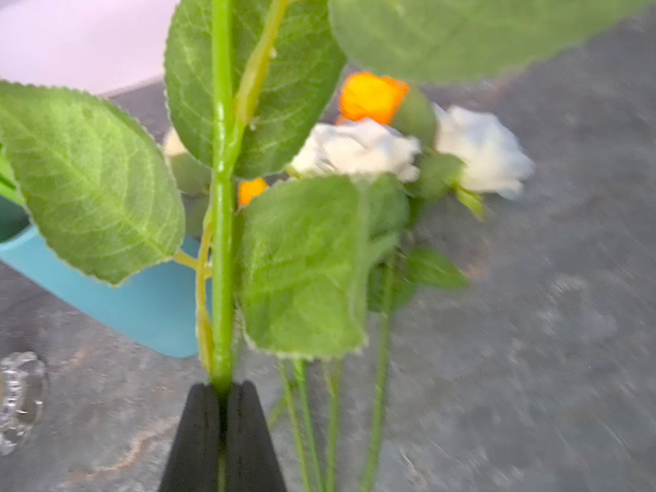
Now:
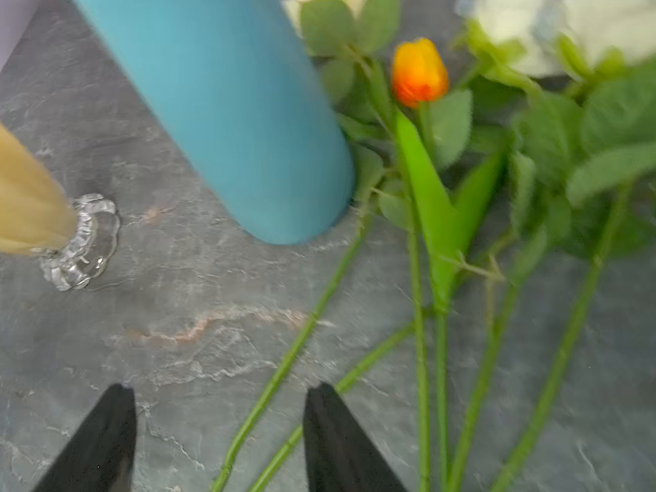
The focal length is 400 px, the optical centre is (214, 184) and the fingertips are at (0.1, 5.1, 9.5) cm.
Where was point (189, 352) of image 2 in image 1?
[130, 475]
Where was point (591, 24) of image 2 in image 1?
[340, 161]
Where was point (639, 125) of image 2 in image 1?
[379, 223]
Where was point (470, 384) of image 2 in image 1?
[329, 430]
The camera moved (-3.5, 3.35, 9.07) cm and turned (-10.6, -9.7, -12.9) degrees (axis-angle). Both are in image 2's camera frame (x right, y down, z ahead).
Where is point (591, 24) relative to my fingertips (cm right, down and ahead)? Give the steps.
Match in image 1: (340, 161)
Lens distortion: small
With the camera's turn undone = (340, 161) rotated by (10.6, 9.7, 12.9) degrees = (434, 121)
Shift in x = 434 − 591 = -157 px
Pixels from centre = 434 − 214 = 220 px
Depth = (focal length × move right − pixels from centre × move ahead) ÷ shift = (400 × (-3.5) − 220 × 9.07) ÷ (-157) = (-1400 − 1995.4) ÷ (-157) = -3395.4 ÷ (-157) = 21.6 cm
Right of the camera ≈ 20.5 cm
Down from the camera ≈ -8.1 cm
From the fingertips = (right, down, depth) − fingertips = (20.5, -8.1, 21.6) − (0.1, 5.1, 9.5) = (20.4, -13.2, 12.1) cm
Would the fingertips close on that exact spot? no
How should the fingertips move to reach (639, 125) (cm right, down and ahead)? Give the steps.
Match in image 1: (379, 223)
Lens distortion: small
With the camera's turn undone = (379, 223) rotated by (10.6, 9.7, 12.9) degrees = (457, 196)
Shift in x = 457 − 639 = -182 px
Pixels from centre = 457 − 214 = 243 px
Depth = (focal length × move right − pixels from centre × move ahead) ÷ shift = (400 × (-3.5) − 243 × 9.07) ÷ (-182) = (-1400 − 2204.01) ÷ (-182) = -3604.01 ÷ (-182) = 19.8 cm
Right of the camera ≈ 21.1 cm
Down from the camera ≈ -2.7 cm
From the fingertips = (right, down, depth) − fingertips = (21.1, -2.7, 19.8) − (0.1, 5.1, 9.5) = (21.0, -7.8, 10.3) cm
Would the fingertips close on that exact spot? no
